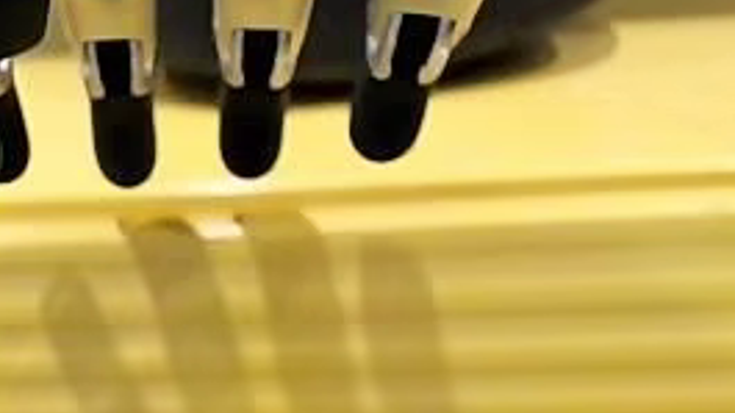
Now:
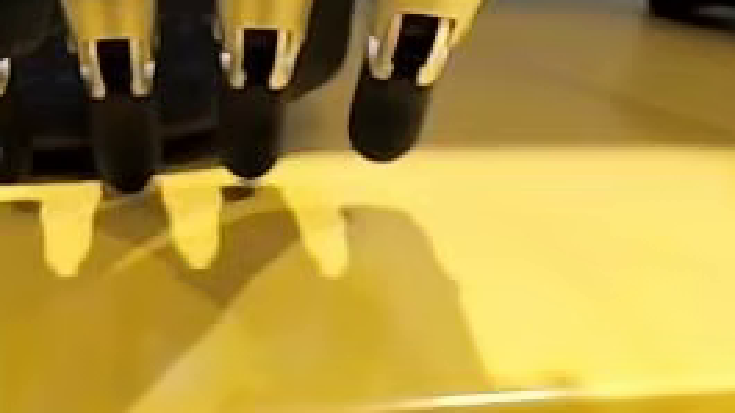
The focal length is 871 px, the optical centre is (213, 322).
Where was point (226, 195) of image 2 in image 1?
hidden
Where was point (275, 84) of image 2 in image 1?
on the gripper
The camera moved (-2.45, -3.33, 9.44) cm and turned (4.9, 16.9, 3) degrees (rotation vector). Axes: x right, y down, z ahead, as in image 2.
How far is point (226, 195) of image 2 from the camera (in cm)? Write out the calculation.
Same point in image 1: hidden, so can't triangulate
Depth ≈ 20.0 cm
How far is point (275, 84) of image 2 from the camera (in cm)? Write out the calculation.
Same point in image 1: it moves with the camera, so can't triangulate
Depth ≈ 16.7 cm
